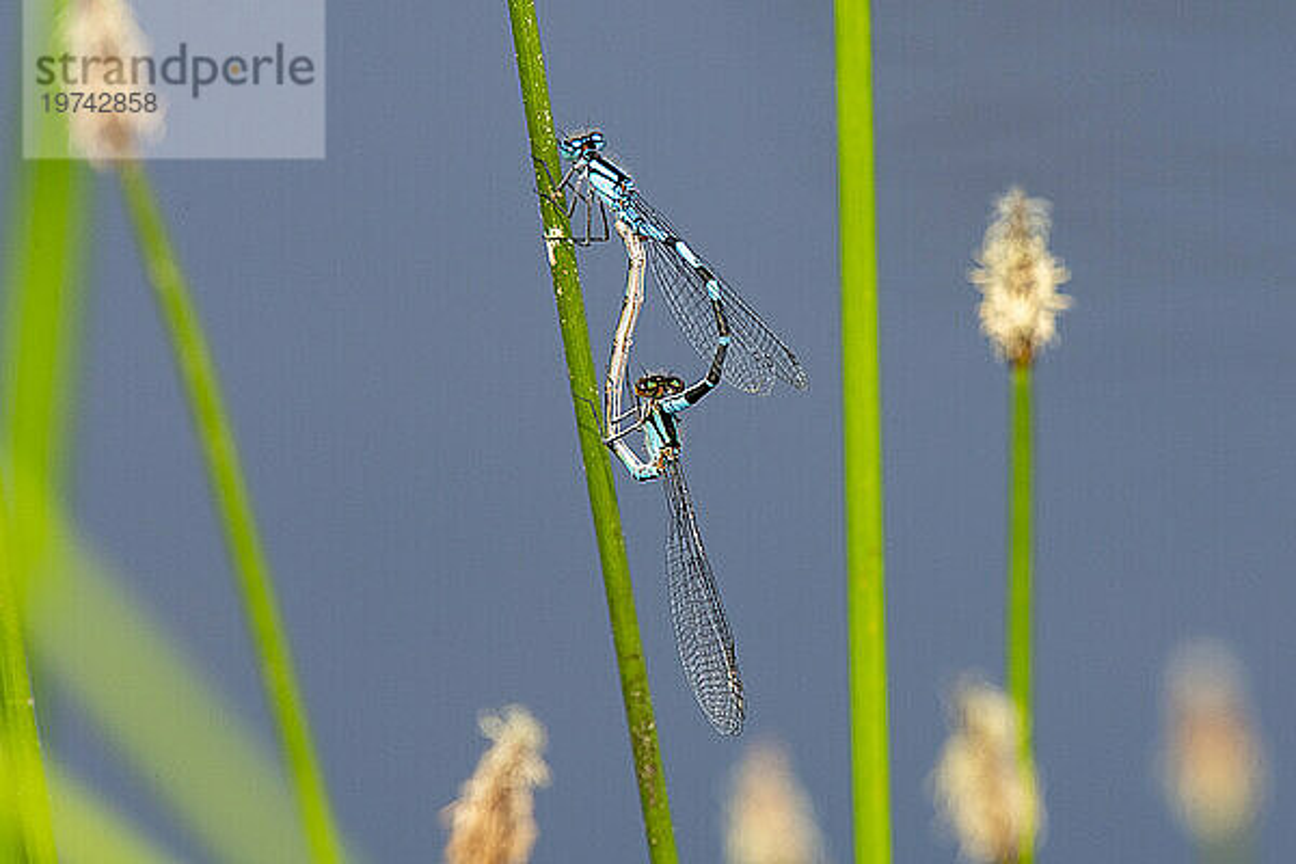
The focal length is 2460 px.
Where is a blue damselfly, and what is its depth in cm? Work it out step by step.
Location: (683, 523)
Endpoints: (618, 221), (722, 731)
Apparent size = sqrt((722 - 618)^2 + (731 - 221)^2) = 520 px
Physical size ≈ 3.5 cm
Depth = focal length * physical size / apparent size = 2460 * 3.5 / 520 = 16.6 cm
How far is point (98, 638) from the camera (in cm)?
13.4
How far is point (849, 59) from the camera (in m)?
0.110
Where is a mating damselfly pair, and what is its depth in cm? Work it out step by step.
Location: (670, 398)
Endpoints: (597, 130), (731, 731)
Apparent size = sqrt((731 - 597)^2 + (731 - 130)^2) = 616 px
Physical size ≈ 4.2 cm
Depth = focal length * physical size / apparent size = 2460 * 4.2 / 616 = 16.8 cm
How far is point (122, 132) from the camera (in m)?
0.127
